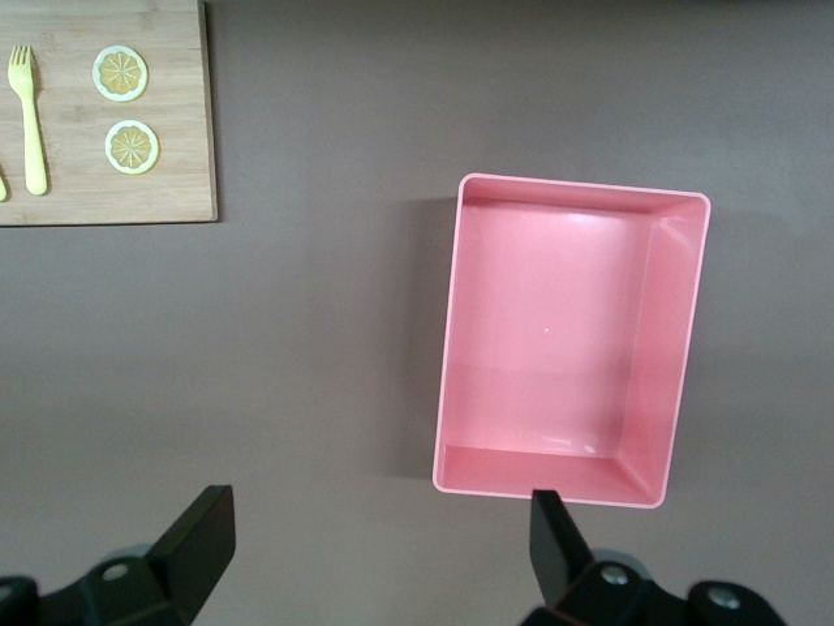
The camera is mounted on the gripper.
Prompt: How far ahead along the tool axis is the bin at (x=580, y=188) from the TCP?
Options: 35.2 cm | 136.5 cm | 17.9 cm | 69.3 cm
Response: 35.2 cm

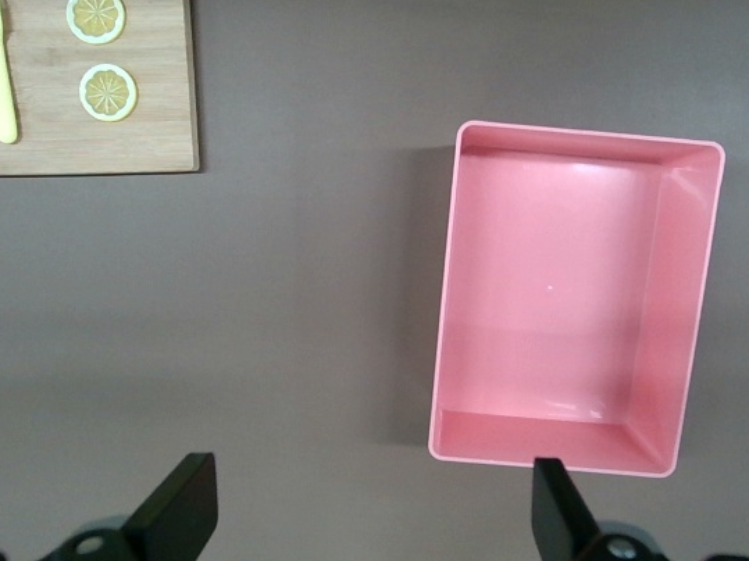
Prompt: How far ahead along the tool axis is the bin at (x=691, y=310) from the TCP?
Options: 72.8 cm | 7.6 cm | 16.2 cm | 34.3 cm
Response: 34.3 cm

